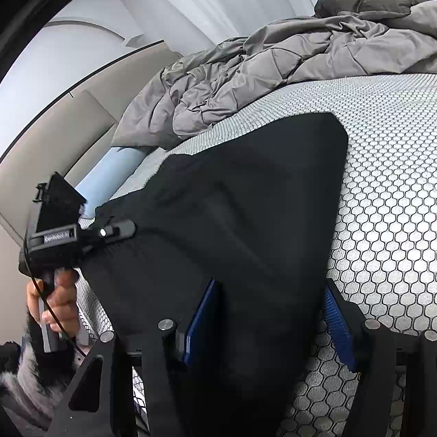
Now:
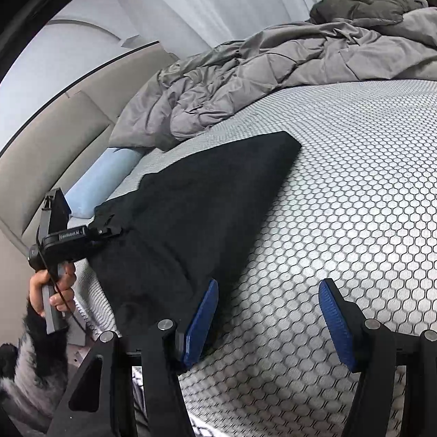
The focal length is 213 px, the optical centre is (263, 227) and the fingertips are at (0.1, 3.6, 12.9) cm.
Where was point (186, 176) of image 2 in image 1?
[195, 172]
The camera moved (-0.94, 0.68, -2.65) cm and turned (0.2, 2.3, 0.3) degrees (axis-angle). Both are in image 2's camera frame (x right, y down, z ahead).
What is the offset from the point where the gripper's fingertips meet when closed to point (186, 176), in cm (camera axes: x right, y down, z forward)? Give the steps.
Same point in image 1: (195, 172)
Lens distortion: small
Without the rotation = (195, 172) rotated by (-0.2, -2.3, -0.3) degrees = (185, 172)
Disparity in y = 172 - 176 = -4 px, too small to triangulate
Estimated depth ≈ 26.6 cm
Right of the camera ≈ -10.2 cm
Down from the camera ≈ -6.8 cm
From the fingertips = (right, down, depth) - fingertips = (-10.2, -6.8, 26.6) - (0.1, 3.6, 12.9) = (-10.3, -10.4, 13.7) cm
Between the fingers? no
